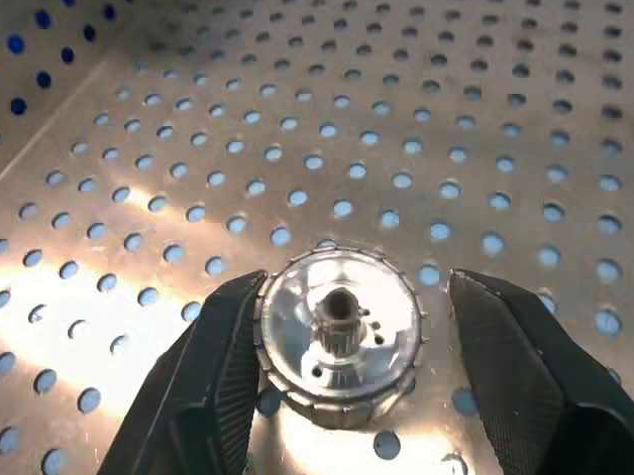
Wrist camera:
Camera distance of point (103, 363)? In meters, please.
0.112 m or so.
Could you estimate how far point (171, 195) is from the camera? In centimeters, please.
Close to 14.2 cm.
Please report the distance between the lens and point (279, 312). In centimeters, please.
Close to 8.9 cm.
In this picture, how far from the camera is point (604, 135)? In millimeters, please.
Maybe 141 mm.
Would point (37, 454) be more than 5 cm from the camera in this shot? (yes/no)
Yes
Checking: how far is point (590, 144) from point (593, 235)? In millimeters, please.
roughly 38 mm
